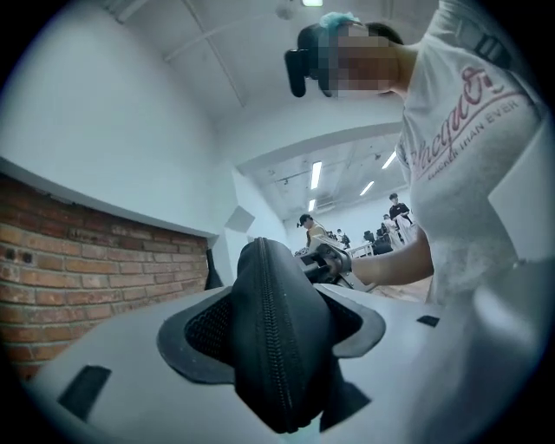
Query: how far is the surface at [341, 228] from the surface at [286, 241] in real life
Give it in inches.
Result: 87.1 inches
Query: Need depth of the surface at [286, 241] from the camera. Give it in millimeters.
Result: 4985 millimeters
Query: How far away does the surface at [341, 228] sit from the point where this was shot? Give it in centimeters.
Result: 481.8 centimeters
